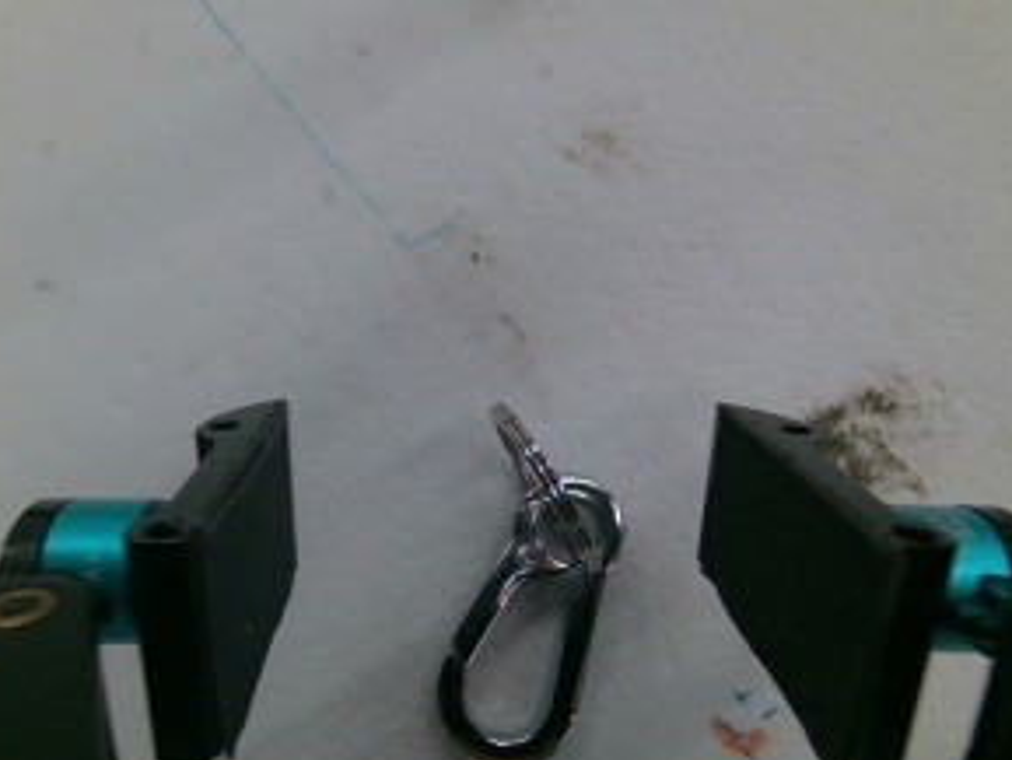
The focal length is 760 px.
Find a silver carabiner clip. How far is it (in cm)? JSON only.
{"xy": [583, 502], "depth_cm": 13.3}
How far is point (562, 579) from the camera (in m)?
0.131
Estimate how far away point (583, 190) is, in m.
0.149
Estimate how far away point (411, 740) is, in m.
0.126
